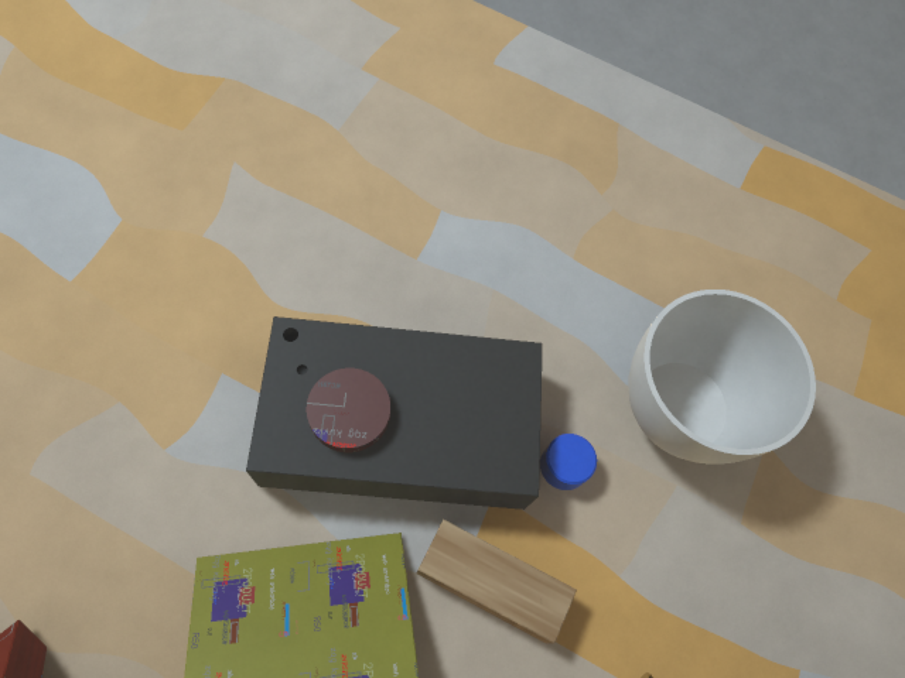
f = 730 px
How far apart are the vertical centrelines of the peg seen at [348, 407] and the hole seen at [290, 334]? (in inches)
approximately 2.2 inches
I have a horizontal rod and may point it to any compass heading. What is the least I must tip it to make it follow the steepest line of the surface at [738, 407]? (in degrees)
approximately 64°
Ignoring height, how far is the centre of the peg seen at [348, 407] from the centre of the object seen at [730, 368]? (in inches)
approximately 8.0 inches
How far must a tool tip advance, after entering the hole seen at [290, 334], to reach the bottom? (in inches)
approximately 0.4 inches
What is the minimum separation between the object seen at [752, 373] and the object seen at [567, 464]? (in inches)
approximately 1.2 inches
